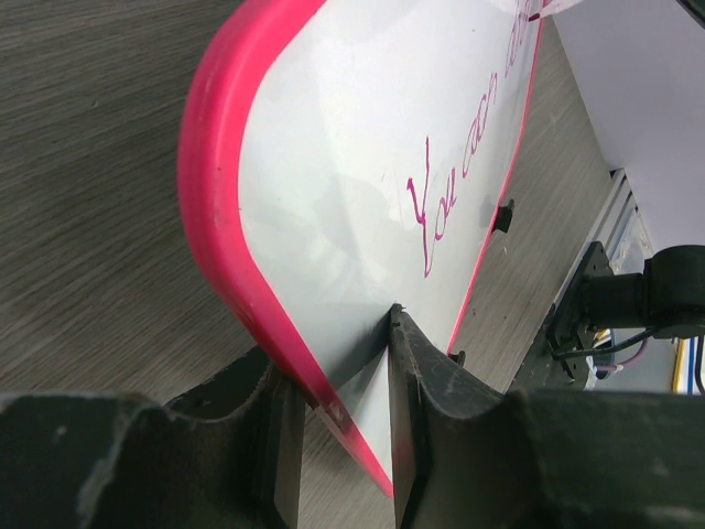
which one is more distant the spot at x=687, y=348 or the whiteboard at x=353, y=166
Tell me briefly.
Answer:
the spot at x=687, y=348
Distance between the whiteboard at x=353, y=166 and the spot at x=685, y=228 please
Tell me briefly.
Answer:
Straight line: 802 mm.
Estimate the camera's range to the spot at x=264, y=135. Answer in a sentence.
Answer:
The camera is 68 mm from the spot at x=264, y=135.
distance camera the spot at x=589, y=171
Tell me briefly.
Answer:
Roughly 611 mm.
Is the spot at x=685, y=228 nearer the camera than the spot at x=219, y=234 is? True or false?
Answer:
false
